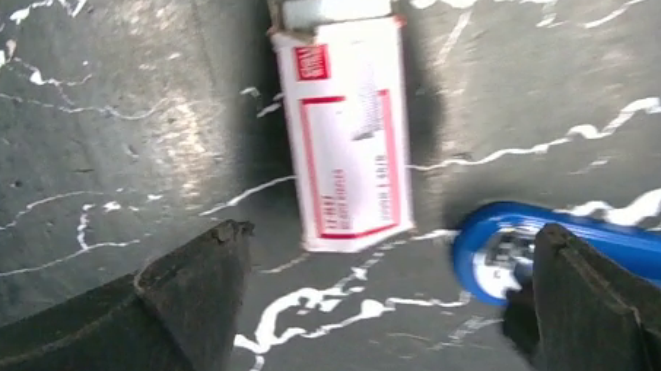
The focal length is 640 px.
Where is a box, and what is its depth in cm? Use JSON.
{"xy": [343, 94], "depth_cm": 17.9}
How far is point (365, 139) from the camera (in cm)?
18.4
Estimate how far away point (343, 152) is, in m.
0.184
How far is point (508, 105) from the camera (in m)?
0.212
